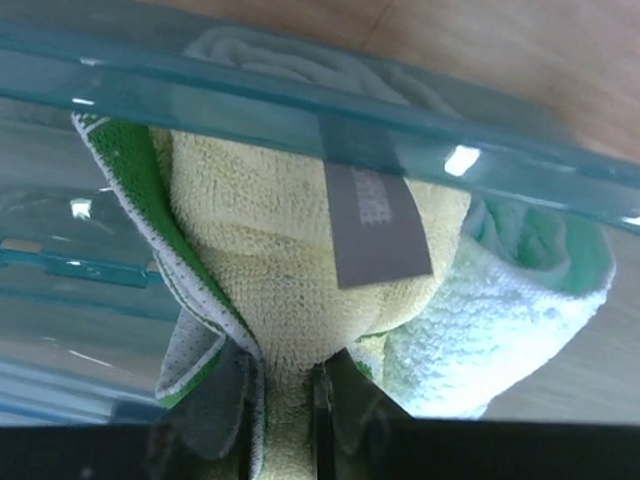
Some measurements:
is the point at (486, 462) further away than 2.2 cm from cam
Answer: yes
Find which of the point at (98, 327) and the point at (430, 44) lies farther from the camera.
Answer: the point at (98, 327)
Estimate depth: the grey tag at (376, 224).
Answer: approx. 11 cm
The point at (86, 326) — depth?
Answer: approx. 25 cm
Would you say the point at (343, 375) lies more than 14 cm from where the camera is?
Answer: no
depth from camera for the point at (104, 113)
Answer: approx. 10 cm
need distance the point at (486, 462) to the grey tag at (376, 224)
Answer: approx. 8 cm
